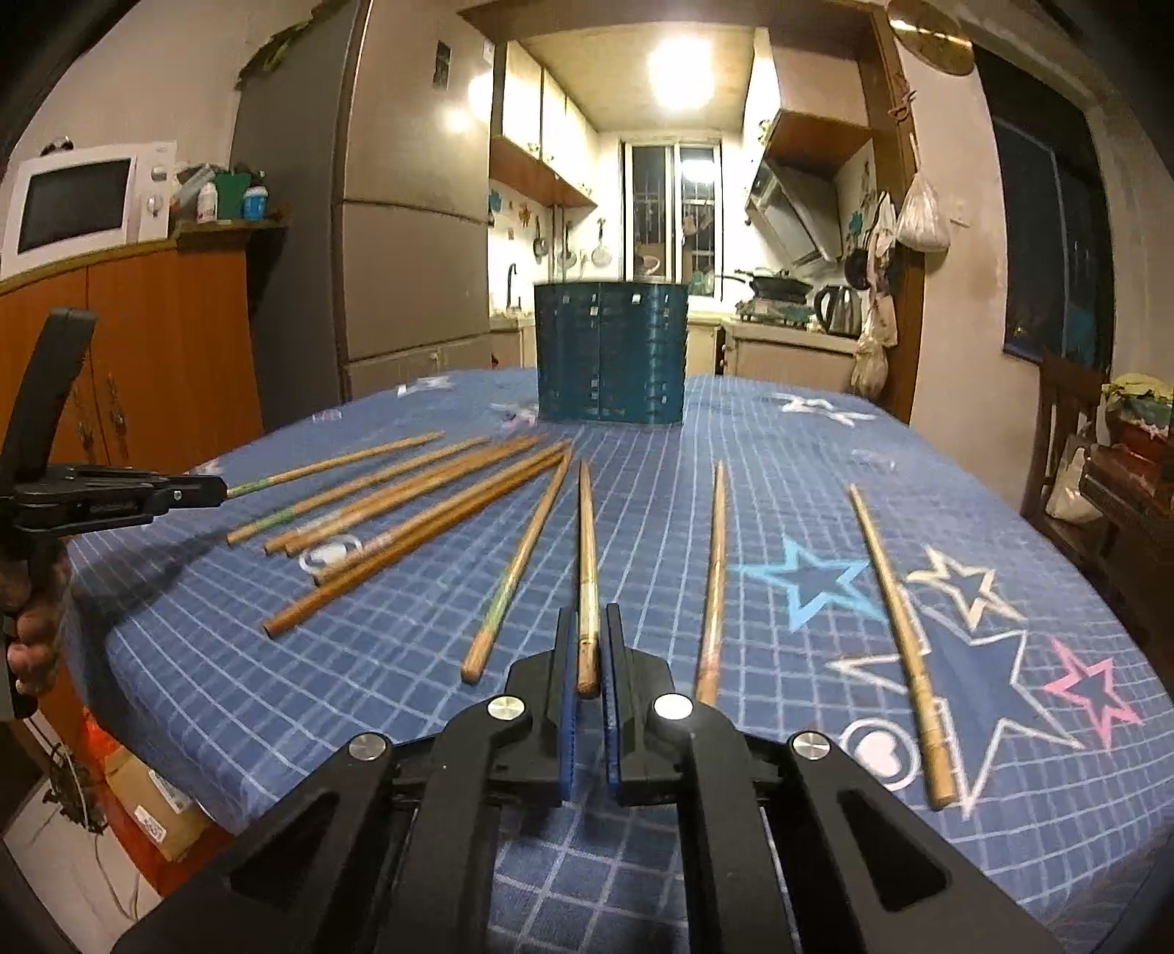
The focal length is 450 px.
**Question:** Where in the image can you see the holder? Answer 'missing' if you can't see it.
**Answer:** column 611, row 353

